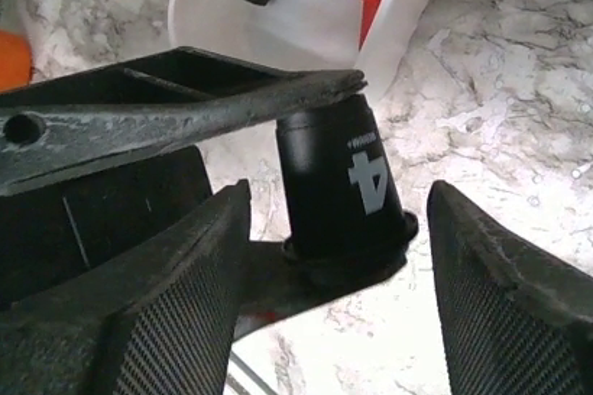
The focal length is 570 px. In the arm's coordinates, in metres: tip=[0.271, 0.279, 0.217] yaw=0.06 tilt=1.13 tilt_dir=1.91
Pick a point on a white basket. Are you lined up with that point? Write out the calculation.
White basket: pixel (307, 29)
Where the gripper would land if it went straight down: (325, 199)
Error right in the image ≈ -0.138 m
Error up in the image ≈ 0.133 m
Image right, in the arm's axes = (cos(yaw), sin(yaw)) = (cos(0.06), sin(0.06)) = (0.998, 0.060)
Image up, in the arm's axes = (-sin(yaw), cos(yaw)) = (-0.060, 0.998)
Move = error right × image right + error up × image up = -0.138 × (0.998, 0.060) + 0.133 × (-0.060, 0.998) = (-0.146, 0.124) m
Goal = tip + move = (0.271, 0.279) + (-0.146, 0.124) = (0.125, 0.403) m
Length of the move = √((-0.146)² + 0.124²) = 0.192 m
Lined up (within 0.02 m)? 0.192 ≥ 0.02, so no
